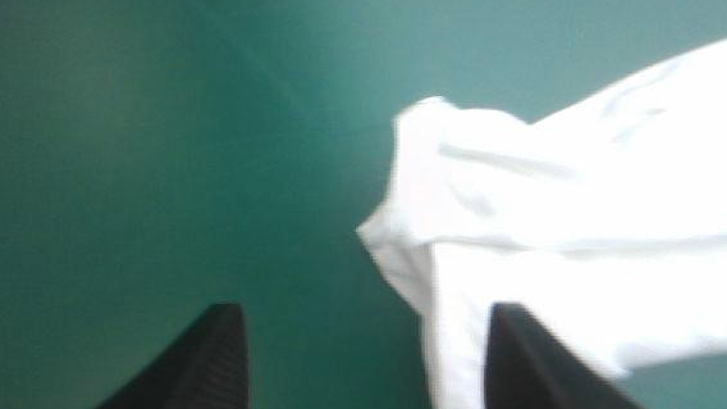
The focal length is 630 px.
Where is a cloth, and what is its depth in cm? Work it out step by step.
Position in the image: (621, 216)
Opposite edges: (564, 109), (621, 374)
Span in pixels = sqrt((621 - 564)^2 + (374 - 109)^2) = 271 px
Real span: about 10.9 cm
Depth = focal length * real span / span in pixels = 630 * 10.9 / 271 = 25.3 cm
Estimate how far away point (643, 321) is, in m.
0.251
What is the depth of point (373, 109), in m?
0.289
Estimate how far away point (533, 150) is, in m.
0.259
